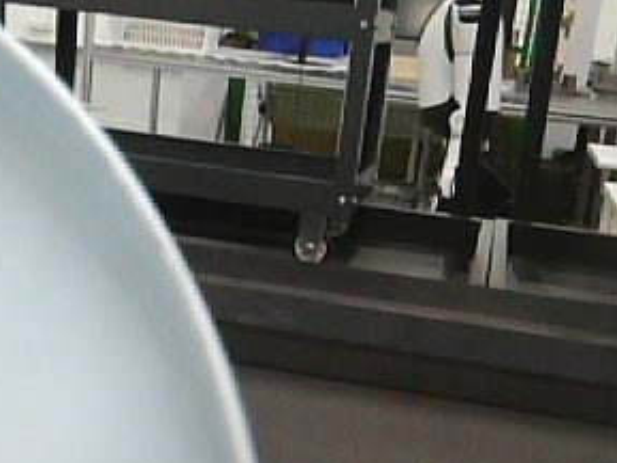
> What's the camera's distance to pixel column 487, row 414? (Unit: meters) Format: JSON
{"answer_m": 1.003}
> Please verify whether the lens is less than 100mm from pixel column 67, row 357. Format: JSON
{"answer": false}
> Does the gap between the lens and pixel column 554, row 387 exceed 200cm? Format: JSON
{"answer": false}
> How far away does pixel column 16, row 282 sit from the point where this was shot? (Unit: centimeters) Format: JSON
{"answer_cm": 15.3}
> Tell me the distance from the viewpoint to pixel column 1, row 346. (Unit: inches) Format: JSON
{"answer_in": 6.0}
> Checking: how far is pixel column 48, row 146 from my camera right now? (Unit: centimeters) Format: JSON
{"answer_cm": 14.4}
